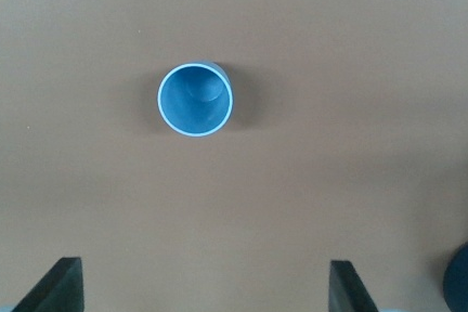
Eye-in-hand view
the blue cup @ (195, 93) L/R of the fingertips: left
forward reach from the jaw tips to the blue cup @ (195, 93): 38.6cm
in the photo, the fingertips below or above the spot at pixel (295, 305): above
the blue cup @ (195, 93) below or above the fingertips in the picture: above
